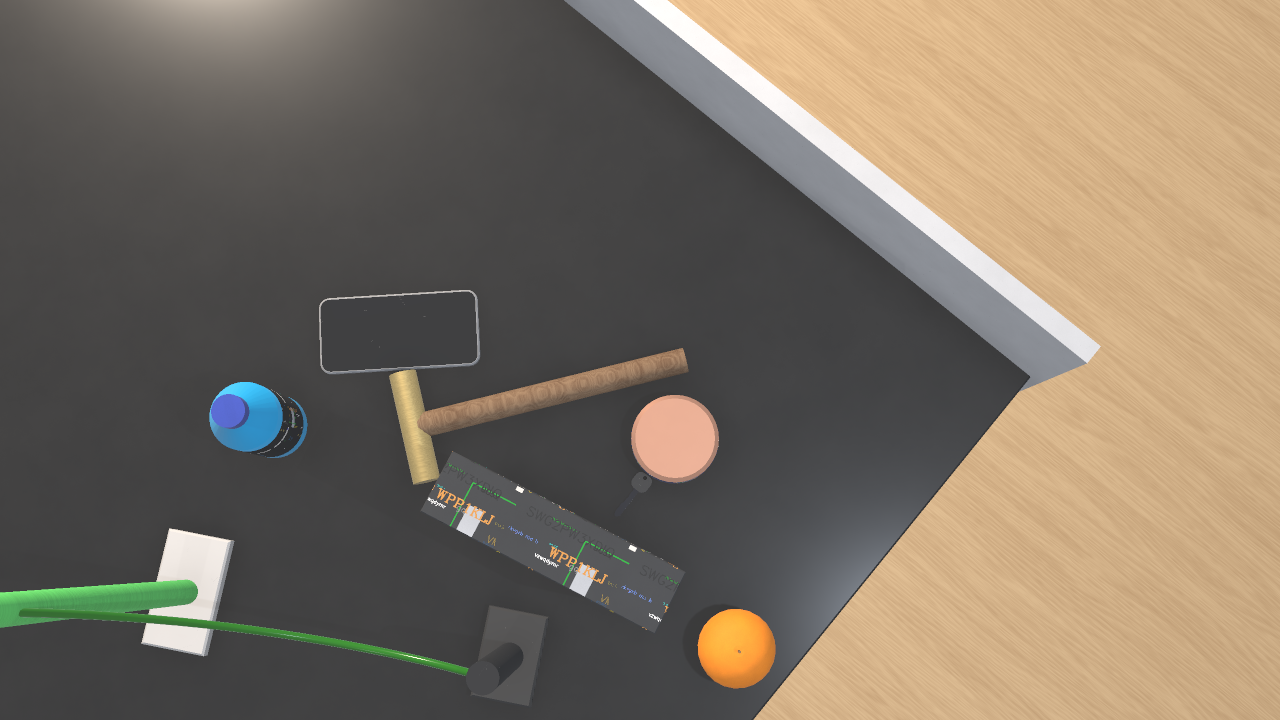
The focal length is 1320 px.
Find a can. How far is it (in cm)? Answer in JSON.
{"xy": [674, 439], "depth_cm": 127.4}
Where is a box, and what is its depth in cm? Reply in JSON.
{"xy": [554, 542], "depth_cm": 99.4}
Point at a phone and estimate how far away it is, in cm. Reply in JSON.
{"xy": [399, 332], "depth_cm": 131.7}
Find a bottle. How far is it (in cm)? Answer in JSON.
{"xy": [257, 420], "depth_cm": 118.9}
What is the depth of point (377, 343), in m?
1.316
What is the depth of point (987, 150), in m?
2.177
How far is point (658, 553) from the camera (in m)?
1.293
